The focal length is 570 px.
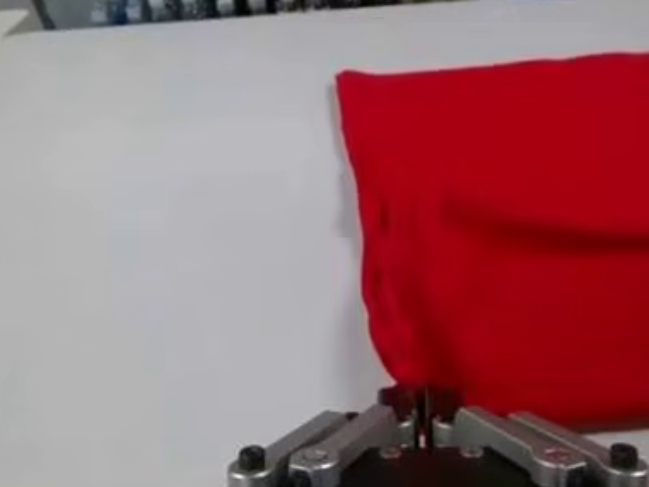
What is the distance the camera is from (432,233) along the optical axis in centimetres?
32.7

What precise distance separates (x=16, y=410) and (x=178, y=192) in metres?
0.17

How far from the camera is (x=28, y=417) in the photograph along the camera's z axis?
28.2 centimetres

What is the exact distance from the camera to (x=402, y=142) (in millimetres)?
406

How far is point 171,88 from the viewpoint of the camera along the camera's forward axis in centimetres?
51.4

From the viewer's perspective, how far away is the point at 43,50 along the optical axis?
603 mm

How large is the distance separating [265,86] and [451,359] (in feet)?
1.06

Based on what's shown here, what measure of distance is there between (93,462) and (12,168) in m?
0.27

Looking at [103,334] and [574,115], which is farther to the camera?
[574,115]

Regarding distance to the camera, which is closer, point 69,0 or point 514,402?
point 514,402

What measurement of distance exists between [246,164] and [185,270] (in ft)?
0.35

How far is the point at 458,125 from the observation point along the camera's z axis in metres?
0.42

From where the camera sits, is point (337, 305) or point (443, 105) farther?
point (443, 105)

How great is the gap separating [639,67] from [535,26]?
122 millimetres

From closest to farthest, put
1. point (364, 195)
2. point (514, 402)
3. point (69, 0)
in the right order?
1. point (514, 402)
2. point (364, 195)
3. point (69, 0)

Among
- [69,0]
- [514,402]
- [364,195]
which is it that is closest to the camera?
[514,402]

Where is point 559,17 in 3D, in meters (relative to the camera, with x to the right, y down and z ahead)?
(0.236, -0.226, 0.547)

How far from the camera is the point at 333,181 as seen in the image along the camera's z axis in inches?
15.40

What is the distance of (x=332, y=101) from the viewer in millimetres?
471

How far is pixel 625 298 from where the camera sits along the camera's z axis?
0.920ft

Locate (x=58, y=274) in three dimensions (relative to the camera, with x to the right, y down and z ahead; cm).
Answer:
(-15.7, 1.9, 35.3)

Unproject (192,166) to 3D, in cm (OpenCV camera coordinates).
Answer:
(-9.4, -5.5, 42.3)

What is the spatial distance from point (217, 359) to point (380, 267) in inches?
3.96
